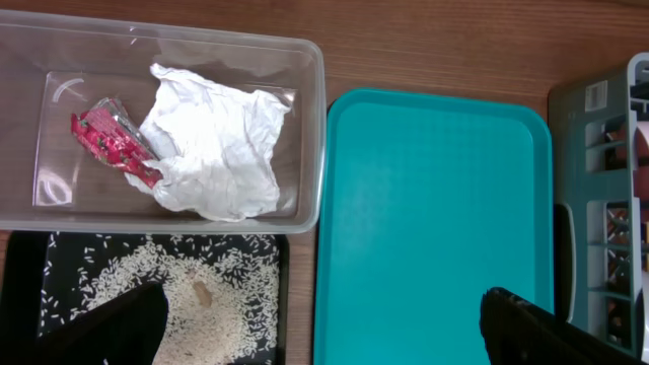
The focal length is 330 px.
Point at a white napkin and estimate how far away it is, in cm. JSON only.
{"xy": [210, 127], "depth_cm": 37.2}
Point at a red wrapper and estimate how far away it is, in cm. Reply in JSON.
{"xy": [104, 130], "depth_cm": 34.3}
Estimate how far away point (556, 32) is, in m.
0.481
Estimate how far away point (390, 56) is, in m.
0.437
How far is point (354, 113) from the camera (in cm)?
41.9
